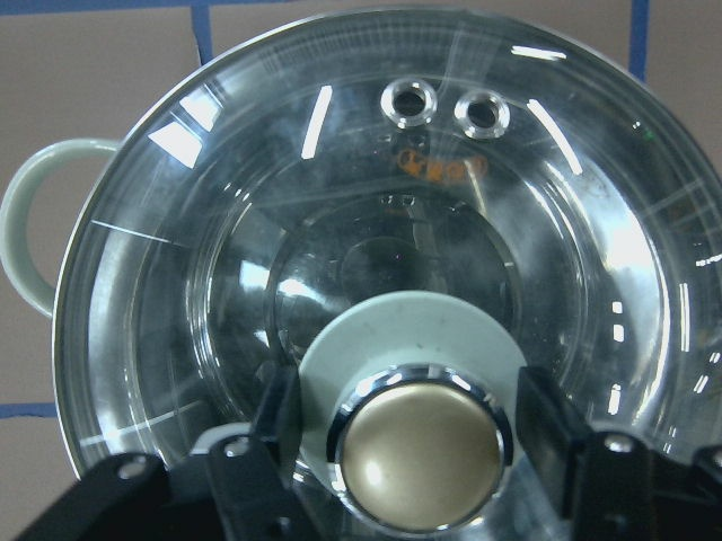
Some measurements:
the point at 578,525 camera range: 7.6 cm
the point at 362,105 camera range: 15.6 cm
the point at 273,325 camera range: 25.4 cm
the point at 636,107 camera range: 16.3 cm
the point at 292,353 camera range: 23.1 cm
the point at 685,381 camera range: 18.4 cm
